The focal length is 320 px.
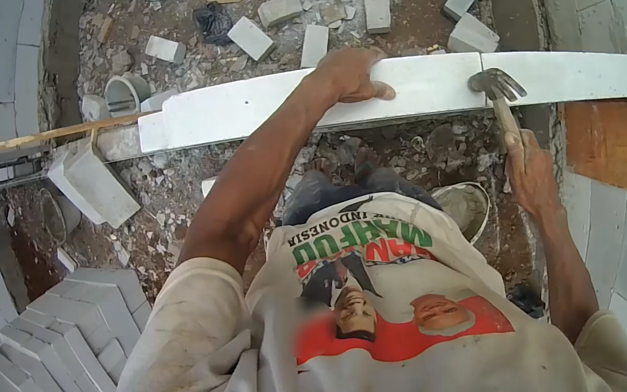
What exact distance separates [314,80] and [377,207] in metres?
0.188

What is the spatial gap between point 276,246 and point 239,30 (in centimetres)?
114.2

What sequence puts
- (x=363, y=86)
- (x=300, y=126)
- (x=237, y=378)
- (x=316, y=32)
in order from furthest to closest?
(x=316, y=32)
(x=363, y=86)
(x=300, y=126)
(x=237, y=378)

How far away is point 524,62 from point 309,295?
51.9cm

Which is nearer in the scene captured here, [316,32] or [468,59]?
[468,59]

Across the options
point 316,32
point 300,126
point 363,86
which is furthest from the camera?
point 316,32

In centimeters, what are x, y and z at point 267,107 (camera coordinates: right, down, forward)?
(-8.1, -14.7, 52.8)

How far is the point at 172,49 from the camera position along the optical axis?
1.272 m

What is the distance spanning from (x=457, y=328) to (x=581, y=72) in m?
0.572

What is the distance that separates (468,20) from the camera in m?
1.125

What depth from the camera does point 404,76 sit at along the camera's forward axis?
482mm

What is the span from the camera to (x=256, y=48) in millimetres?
1279

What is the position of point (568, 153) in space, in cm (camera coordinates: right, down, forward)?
(99.2, -14.0, 95.2)

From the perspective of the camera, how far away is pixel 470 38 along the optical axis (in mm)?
1089

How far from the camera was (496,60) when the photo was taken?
0.451 metres

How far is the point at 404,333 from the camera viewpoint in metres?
0.235

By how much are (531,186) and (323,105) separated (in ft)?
1.023

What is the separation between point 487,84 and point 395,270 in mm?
303

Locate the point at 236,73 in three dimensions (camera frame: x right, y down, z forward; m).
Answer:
(-0.383, -0.564, 1.418)

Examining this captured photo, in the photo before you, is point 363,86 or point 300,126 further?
point 363,86

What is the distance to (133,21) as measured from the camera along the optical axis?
4.527 feet

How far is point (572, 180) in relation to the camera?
3.123 feet

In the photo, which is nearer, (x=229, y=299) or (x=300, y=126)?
(x=229, y=299)
